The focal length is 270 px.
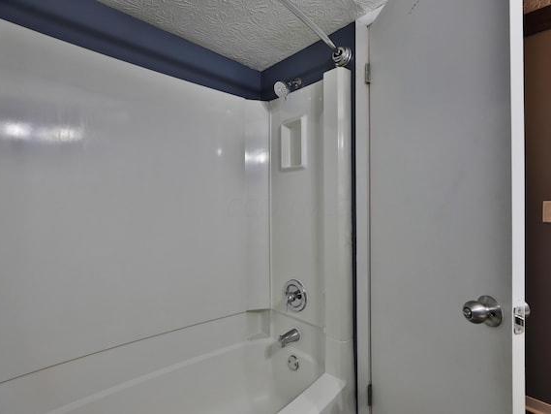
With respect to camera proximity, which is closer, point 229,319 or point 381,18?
point 381,18

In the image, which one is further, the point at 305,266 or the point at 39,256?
the point at 305,266

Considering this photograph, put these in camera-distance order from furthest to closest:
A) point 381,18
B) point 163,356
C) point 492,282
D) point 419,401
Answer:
point 163,356 > point 381,18 > point 419,401 > point 492,282

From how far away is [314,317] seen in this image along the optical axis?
1.55 m

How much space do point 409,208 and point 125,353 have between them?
4.78 feet

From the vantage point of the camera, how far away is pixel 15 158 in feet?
3.67

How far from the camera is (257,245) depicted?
1799 mm

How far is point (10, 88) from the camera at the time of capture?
1104 millimetres

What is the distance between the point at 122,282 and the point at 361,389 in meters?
1.25

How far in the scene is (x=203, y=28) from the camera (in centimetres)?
149

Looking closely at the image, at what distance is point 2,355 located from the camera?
1089 millimetres

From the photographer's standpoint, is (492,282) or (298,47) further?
(298,47)

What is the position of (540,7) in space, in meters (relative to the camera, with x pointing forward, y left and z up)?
(1.20, -1.22, 0.91)

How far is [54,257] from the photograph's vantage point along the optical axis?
1.19m

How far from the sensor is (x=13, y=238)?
3.66 feet

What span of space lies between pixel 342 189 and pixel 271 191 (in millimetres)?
592

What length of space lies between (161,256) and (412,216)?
4.00ft

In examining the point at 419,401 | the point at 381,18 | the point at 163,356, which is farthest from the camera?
the point at 163,356

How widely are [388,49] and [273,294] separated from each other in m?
1.48

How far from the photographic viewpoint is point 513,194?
69cm

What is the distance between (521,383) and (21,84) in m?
1.94

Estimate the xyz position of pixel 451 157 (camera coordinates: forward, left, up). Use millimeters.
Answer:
(874, -579, 162)

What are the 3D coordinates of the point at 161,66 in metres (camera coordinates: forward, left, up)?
(1.54, 0.63, 0.77)
